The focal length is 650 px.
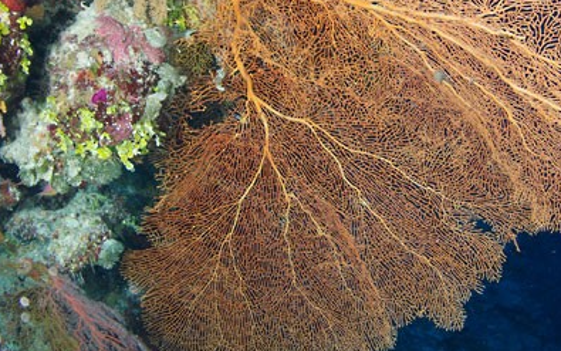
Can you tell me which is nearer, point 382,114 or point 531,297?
point 382,114

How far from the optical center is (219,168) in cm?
493

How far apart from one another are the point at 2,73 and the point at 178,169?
5.13 feet

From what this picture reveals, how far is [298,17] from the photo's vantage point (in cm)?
440

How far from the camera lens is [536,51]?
434 cm

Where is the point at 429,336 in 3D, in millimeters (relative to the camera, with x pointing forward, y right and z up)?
(13443, 2936, -3128)

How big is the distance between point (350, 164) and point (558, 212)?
1.65 metres

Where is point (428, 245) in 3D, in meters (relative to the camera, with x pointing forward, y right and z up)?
(5.50, 1.21, -0.56)

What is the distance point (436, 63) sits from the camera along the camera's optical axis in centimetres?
461

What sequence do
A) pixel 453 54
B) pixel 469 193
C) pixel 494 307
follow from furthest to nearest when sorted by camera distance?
pixel 494 307, pixel 469 193, pixel 453 54

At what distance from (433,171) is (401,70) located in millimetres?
974

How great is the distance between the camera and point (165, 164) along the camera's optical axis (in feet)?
16.2

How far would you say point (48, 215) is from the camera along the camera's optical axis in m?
5.21

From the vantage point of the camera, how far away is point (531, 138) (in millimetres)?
4868

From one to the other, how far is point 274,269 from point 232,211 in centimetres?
67

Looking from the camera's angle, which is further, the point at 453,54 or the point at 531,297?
the point at 531,297

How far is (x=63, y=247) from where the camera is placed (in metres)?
5.16

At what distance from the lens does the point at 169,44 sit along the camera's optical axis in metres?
4.34

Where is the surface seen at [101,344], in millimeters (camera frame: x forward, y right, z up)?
(5635, -1521, -1412)

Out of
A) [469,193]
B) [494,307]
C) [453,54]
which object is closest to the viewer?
[453,54]

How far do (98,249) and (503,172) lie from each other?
3244 millimetres

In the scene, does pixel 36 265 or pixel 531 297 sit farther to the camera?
pixel 531 297

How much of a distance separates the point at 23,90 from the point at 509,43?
10.6 feet
